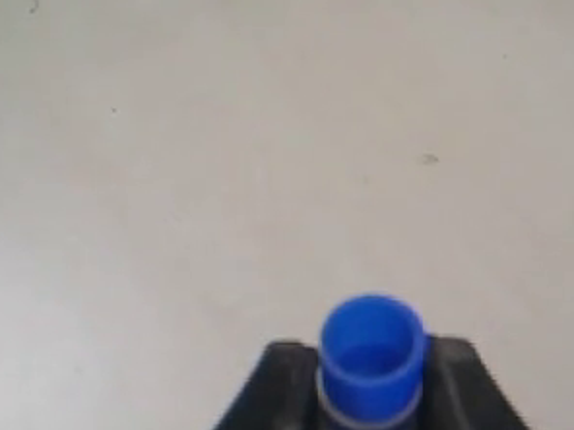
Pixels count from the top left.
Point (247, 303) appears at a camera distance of 14.0 inches.
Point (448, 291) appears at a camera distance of 14.5 inches.
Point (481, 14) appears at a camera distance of 20.2 inches.
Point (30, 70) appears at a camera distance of 17.5 inches.
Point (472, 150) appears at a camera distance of 16.9 inches.
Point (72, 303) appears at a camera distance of 13.8 inches.
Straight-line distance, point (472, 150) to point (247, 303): 5.4 inches.
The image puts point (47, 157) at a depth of 15.9 inches.
